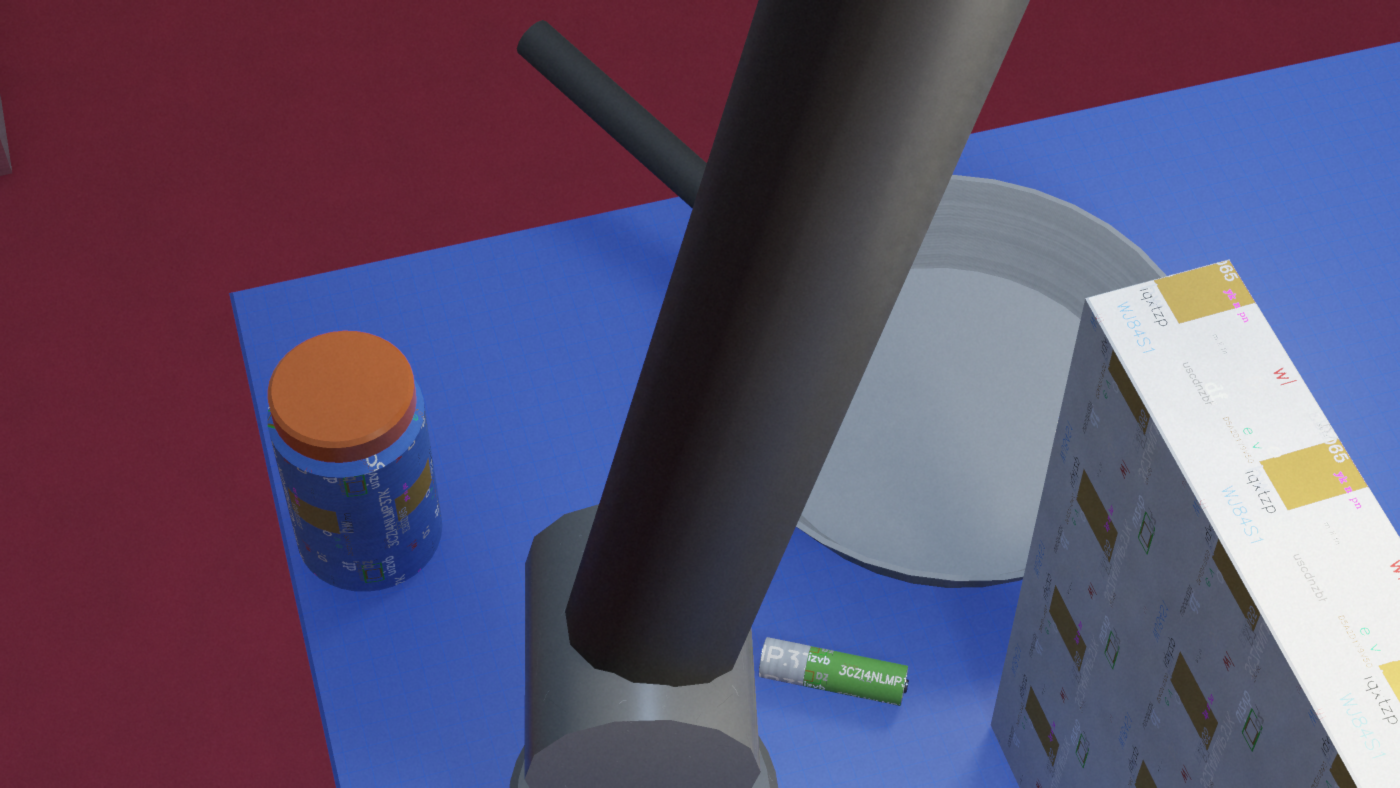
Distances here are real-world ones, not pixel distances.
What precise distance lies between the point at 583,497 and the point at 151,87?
50.71 inches

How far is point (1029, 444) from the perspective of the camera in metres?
1.118

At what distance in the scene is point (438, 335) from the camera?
1.161m

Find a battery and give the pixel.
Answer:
(833,671)

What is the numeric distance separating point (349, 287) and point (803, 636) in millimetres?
304

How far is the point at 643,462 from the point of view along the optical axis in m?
0.749

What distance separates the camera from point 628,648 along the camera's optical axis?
0.819 meters

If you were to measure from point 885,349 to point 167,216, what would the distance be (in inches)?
45.98

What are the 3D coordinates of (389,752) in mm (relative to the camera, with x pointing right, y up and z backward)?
(-137, -158, -1023)

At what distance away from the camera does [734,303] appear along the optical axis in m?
0.669

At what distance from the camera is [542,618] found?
0.871 metres

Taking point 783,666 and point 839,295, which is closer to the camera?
point 839,295

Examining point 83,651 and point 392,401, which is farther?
point 83,651

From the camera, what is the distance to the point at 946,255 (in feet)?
3.874

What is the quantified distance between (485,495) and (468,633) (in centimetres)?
7.6

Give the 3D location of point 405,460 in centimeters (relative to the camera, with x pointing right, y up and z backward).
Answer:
(-12.7, -2.9, -100.3)

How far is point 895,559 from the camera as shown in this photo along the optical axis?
1.079 metres
